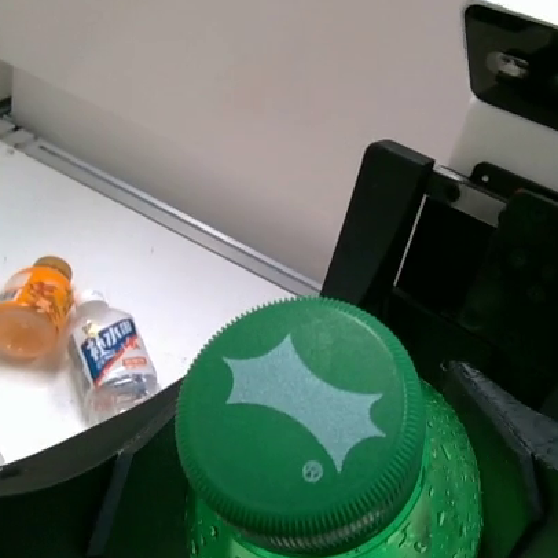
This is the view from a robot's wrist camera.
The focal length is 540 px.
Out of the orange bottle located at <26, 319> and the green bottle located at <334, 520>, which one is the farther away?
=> orange bottle
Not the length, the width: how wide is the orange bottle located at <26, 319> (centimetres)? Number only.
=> 6.3
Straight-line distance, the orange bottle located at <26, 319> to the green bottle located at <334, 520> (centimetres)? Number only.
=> 51.9
